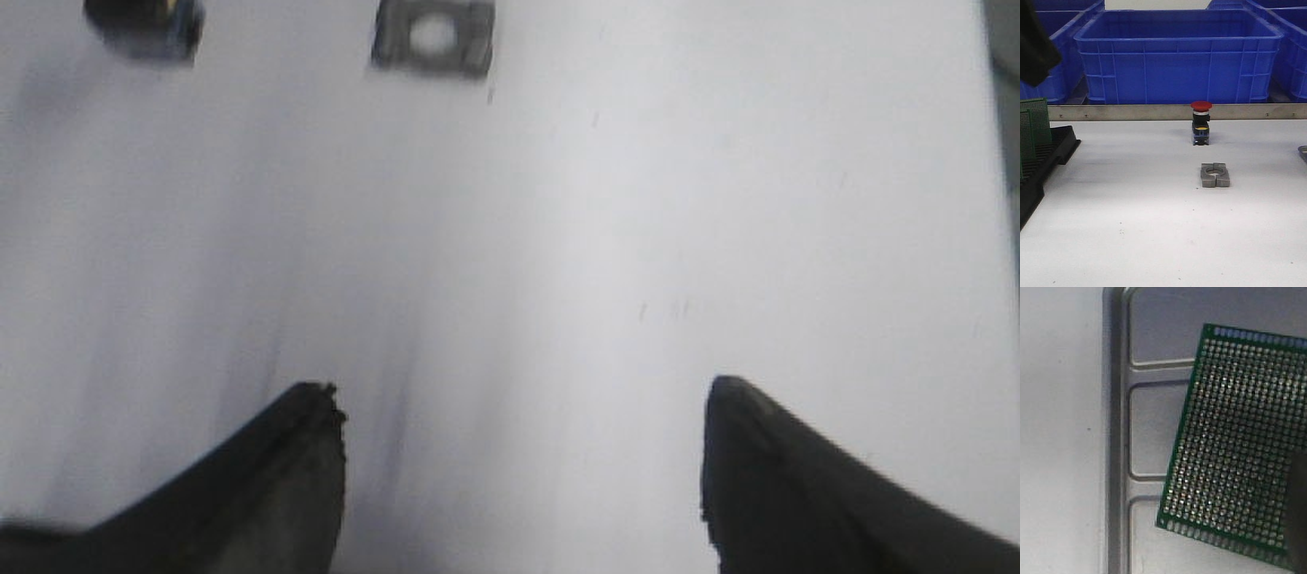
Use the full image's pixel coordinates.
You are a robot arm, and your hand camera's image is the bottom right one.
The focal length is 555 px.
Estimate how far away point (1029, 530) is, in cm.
22.9
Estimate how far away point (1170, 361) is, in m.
0.225
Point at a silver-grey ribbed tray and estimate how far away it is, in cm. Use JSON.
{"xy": [1123, 320], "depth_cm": 23.6}
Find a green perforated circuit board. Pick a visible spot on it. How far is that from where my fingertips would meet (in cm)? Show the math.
Where the fingertips would meet: at (1122, 504), depth ≈ 11.7 cm
Green perforated circuit board: at (1264, 443), depth ≈ 20.3 cm
Ahead = object depth - fingertip depth = 20.3 - 11.7 = 8.6 cm
Right of the fingertips ≈ 5.4 cm
Down from the fingertips ≈ 0.1 cm
Distance = sqrt(ahead^2 + right^2 + down^2) = sqrt(8.6^2 + 5.4^2 + 0.1^2) = 10.2 cm
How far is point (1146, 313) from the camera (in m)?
0.235
